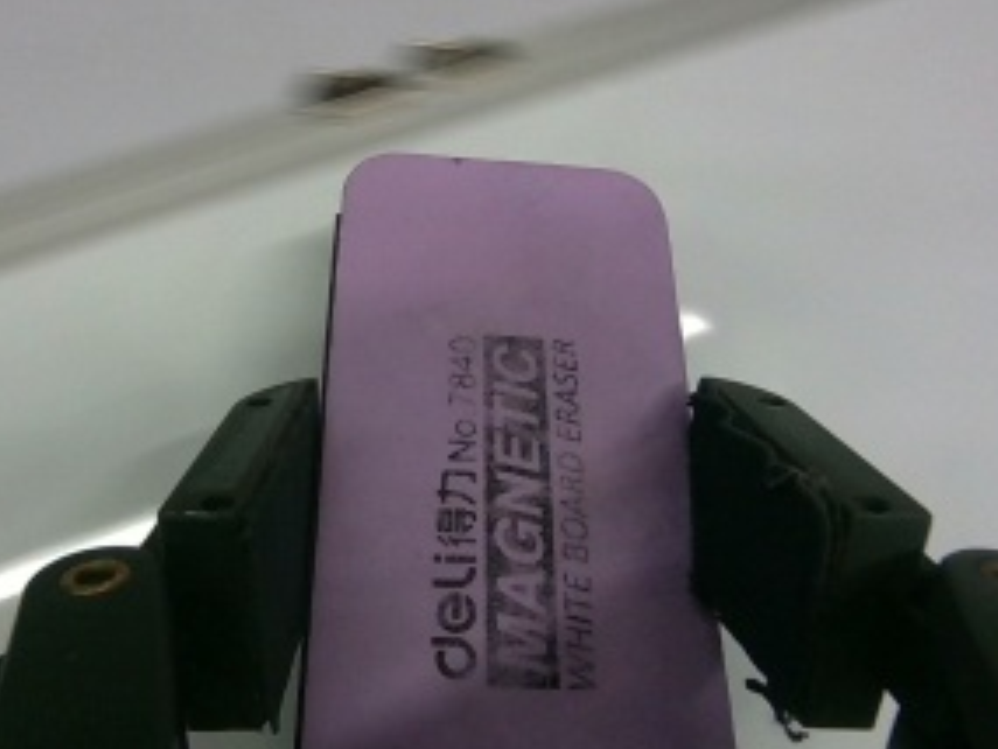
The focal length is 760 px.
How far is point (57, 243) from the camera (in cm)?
14.2
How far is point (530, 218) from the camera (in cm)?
10.4
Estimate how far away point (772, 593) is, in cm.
7.4
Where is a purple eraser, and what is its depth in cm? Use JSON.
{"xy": [513, 705], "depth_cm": 7.8}
